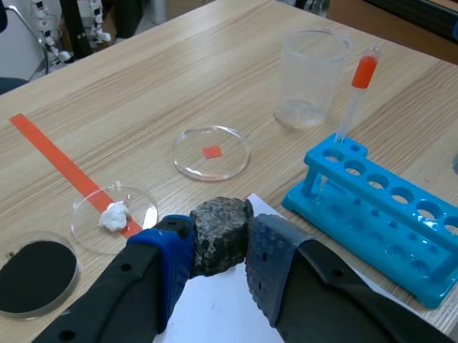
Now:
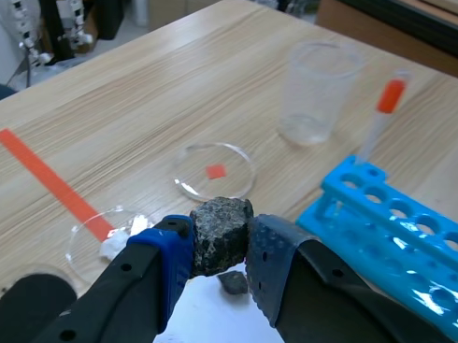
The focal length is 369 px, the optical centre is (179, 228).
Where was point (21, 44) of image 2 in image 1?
[40, 41]
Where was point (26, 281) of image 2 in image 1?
[32, 247]
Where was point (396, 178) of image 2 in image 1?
[387, 159]
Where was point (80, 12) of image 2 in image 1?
[100, 11]
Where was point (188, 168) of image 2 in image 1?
[186, 149]
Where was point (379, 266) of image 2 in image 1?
[361, 238]
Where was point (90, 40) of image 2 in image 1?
[108, 39]
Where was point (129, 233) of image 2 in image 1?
[127, 206]
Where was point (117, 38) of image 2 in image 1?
[135, 36]
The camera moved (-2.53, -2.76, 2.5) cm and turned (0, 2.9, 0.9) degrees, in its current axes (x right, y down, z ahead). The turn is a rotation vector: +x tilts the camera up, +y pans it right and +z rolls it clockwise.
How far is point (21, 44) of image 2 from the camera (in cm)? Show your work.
In image 1: (40, 41)
Lens distortion: small
Without the rotation = (40, 41) rotated by (0, -2.9, -0.9) degrees = (15, 39)
Disparity in x = 15 - 21 = -6 px, too small to triangulate
Depth by eye: about 171.9 cm
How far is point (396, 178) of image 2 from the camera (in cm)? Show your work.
In image 1: (387, 159)
Lens distortion: small
Without the rotation = (387, 159) rotated by (0, -2.9, -0.9) degrees = (362, 158)
Disparity in x = 362 - 396 = -34 px
Pixels from centre = 362 - 179 = 183 px
Depth = (focal length * move right - pixels from centre * move ahead) / disparity = (369 * (-2.53) - 183 * 2.5) / (-34) = (-933.57 - 457.5) / (-34) = -1391.07 / (-34) = 40.9 cm
